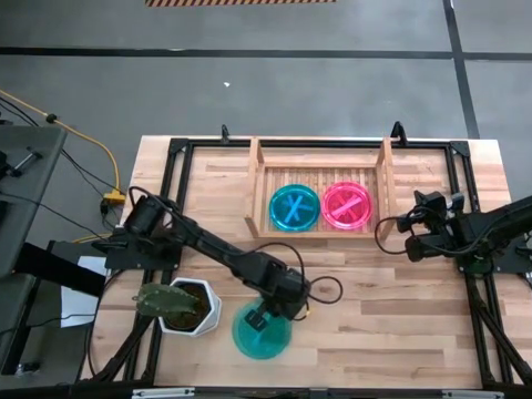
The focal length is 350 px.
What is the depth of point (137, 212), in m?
0.676
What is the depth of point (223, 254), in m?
0.718
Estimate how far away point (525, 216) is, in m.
0.715
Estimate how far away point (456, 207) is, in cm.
90.3
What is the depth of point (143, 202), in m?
0.685
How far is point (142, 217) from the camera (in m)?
0.671
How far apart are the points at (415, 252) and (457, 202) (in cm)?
18.8
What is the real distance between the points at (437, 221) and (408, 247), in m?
0.101
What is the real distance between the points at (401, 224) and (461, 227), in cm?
15.7
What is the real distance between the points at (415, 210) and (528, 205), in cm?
26.3
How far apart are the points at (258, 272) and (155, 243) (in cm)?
21.5
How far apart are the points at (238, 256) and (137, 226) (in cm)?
20.2
